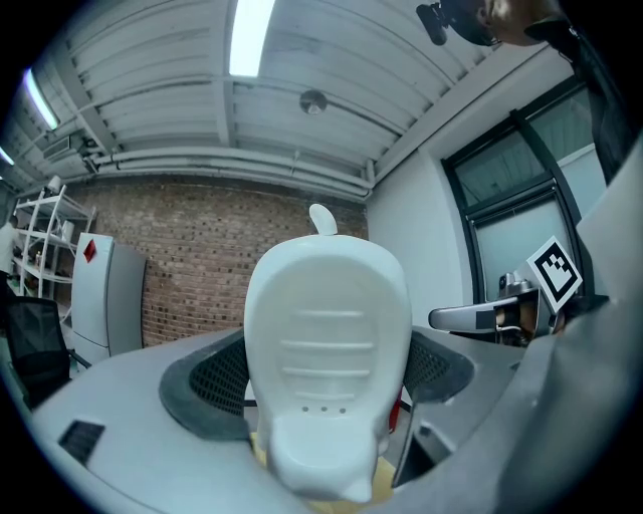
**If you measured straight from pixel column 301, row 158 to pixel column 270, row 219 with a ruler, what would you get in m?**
Roughly 0.88 m.

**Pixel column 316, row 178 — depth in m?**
1.57 m.

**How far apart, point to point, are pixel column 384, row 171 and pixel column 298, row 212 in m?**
Roughly 1.15 m in a straight line.

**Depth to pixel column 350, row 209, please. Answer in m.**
It's about 2.03 m away.

